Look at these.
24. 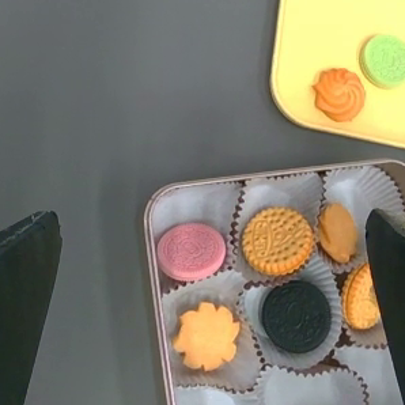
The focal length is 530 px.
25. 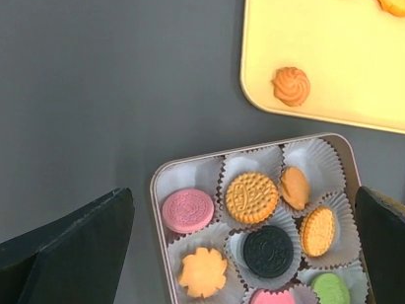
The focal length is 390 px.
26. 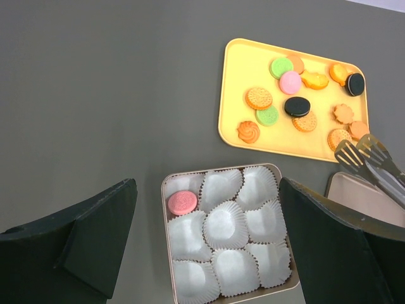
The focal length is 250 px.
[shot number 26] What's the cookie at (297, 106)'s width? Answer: 4.5 centimetres
